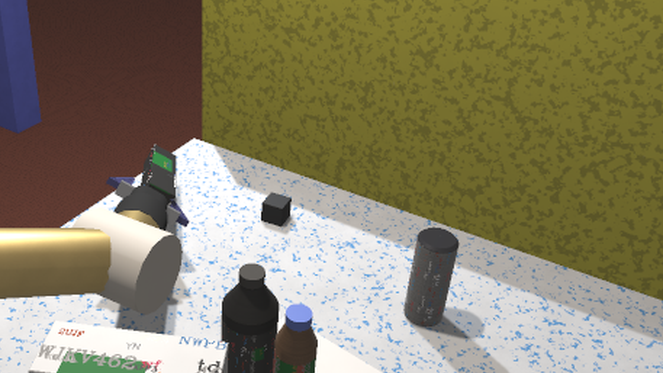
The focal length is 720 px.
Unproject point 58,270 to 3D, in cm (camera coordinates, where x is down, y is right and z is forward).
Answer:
(8.7, -27.9, 71.5)

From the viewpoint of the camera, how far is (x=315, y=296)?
1.041 m

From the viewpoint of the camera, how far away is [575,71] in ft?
3.498

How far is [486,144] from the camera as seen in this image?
3.863 feet

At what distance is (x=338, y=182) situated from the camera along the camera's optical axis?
52.84 inches

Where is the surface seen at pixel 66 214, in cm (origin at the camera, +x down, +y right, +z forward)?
(10.8, -102.5, 269.8)

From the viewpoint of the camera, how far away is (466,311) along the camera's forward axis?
1.051m

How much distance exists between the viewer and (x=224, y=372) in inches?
24.69

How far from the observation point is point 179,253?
819mm

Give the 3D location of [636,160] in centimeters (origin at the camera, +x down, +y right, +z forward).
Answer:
(-3.9, 43.1, 108.7)

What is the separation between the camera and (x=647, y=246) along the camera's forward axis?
3.736 feet

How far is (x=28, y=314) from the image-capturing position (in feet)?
3.100
